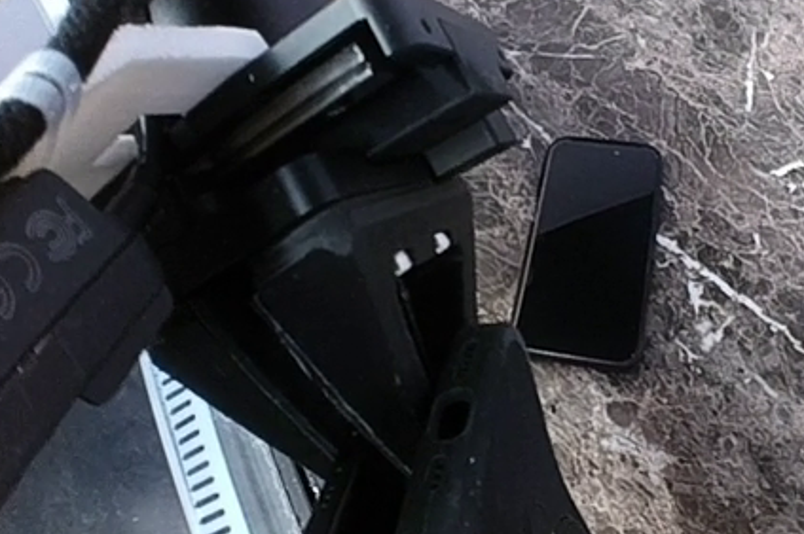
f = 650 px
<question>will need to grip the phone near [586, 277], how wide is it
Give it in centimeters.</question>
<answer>Around 7.3cm across.</answer>
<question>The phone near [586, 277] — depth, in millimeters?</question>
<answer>The phone near [586, 277] sits about 370mm away.</answer>
